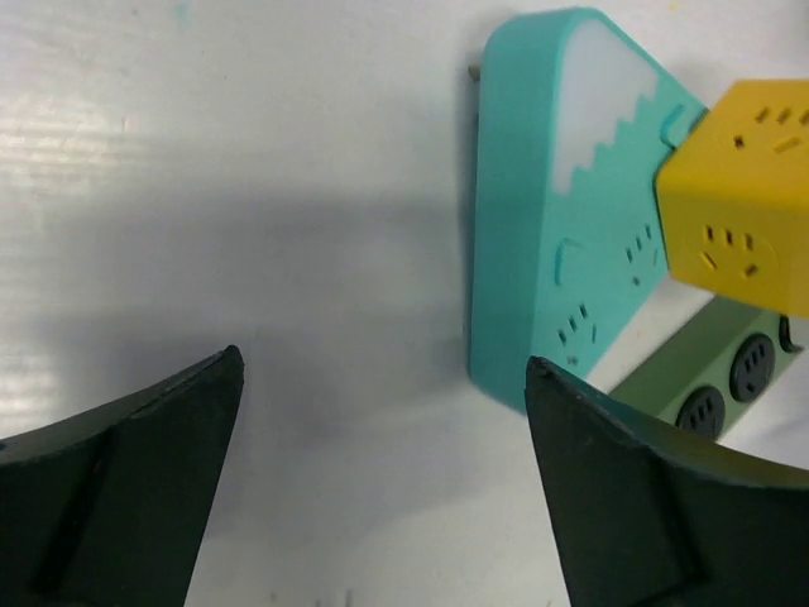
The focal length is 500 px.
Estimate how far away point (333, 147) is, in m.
0.159
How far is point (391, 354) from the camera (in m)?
0.182
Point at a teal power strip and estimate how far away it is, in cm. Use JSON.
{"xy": [583, 116], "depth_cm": 14.8}
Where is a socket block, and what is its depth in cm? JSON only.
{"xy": [731, 186], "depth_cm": 15.7}
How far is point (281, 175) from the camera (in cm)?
15.3
